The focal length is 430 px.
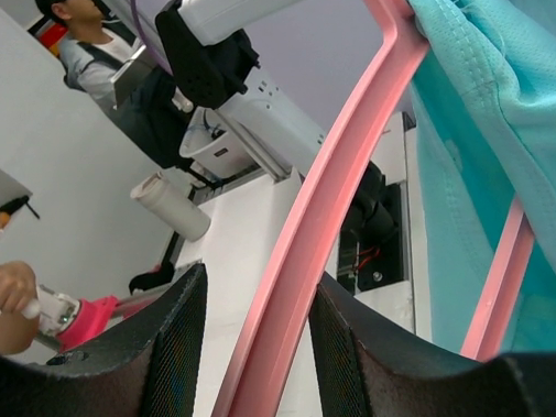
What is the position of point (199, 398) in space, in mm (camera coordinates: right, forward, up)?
(-134, 736, -326)

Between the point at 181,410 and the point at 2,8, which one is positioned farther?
the point at 2,8

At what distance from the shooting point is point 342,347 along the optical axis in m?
0.089

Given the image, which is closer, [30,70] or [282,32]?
[282,32]

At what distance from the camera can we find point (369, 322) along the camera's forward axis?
9.3cm

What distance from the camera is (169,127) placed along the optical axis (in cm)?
169.9

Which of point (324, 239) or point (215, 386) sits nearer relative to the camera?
point (324, 239)

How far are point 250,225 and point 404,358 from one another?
90.7 centimetres

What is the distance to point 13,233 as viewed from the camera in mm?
2174

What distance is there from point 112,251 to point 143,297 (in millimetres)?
1674

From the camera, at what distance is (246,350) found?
113 millimetres

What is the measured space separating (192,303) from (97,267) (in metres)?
2.581

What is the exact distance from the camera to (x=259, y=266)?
0.861 m

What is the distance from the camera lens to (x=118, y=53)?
1721mm

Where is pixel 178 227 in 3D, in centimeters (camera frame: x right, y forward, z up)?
(-24.5, 106.3, -4.6)

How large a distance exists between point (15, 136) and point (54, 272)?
782 mm

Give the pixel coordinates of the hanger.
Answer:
(347, 154)

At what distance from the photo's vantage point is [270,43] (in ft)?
2.633
